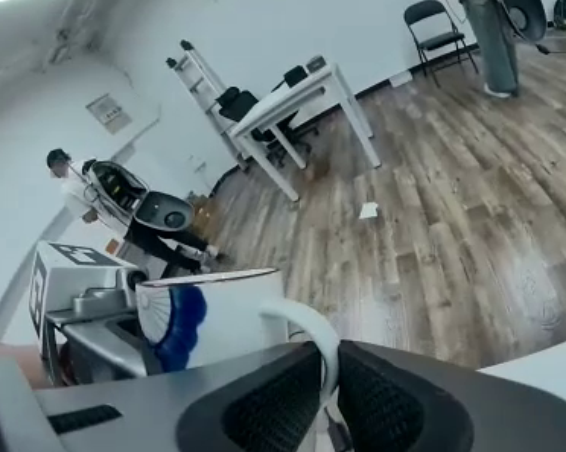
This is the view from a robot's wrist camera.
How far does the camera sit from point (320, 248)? 1.39 m
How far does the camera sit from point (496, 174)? 0.83 m
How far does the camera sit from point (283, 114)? 1.59 m
